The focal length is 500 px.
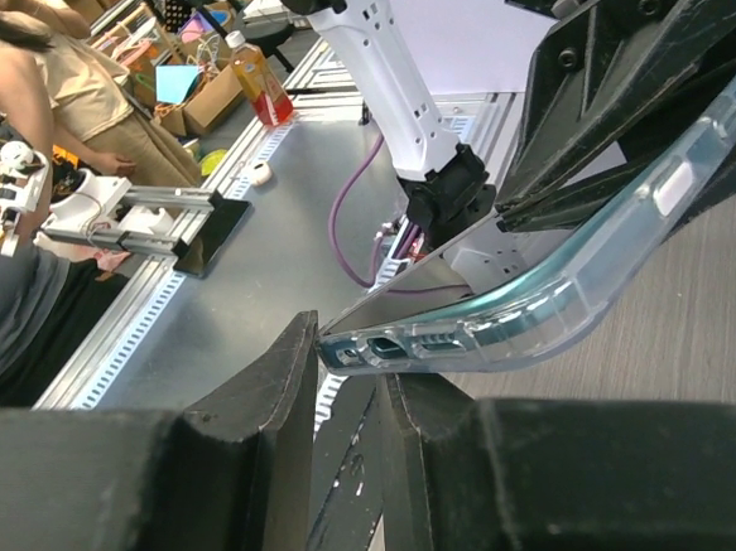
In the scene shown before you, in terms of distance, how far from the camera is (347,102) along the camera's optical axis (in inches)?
37.70

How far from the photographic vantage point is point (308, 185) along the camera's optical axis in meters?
0.840

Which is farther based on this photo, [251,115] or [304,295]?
[251,115]

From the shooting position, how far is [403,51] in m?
0.456

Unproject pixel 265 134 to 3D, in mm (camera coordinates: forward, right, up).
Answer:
(989, -207, 286)

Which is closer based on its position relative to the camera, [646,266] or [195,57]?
[646,266]

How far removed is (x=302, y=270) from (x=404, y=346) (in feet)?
2.050

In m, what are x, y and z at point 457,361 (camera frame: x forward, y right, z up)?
(0.103, 0.019, -0.018)

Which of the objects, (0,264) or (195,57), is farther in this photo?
(195,57)

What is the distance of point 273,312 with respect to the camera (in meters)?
0.692

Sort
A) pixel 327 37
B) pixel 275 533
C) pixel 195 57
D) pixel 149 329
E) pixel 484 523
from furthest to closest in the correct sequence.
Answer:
pixel 195 57 > pixel 149 329 > pixel 327 37 > pixel 275 533 > pixel 484 523

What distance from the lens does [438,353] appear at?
0.104m

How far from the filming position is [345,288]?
675 mm

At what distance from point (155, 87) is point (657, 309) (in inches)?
115.88

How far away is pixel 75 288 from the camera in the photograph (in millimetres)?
1049

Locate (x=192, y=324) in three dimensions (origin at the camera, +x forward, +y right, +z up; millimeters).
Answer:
(735, -263, -74)

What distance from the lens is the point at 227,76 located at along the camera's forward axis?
275.1cm

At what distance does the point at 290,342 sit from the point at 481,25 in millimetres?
750

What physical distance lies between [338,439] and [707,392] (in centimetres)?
35.9

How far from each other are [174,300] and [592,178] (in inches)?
28.58

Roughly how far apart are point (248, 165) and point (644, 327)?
2.370 ft

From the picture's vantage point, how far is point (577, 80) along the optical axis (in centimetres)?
19.1

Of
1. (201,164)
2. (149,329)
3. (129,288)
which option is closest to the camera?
(149,329)
